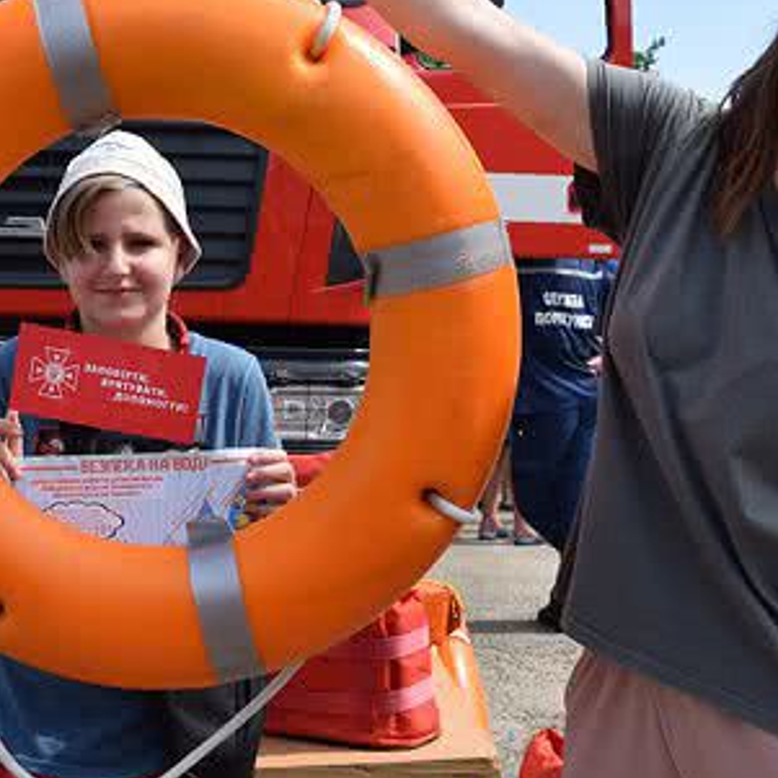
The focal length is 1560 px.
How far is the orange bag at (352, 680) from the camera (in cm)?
268.0
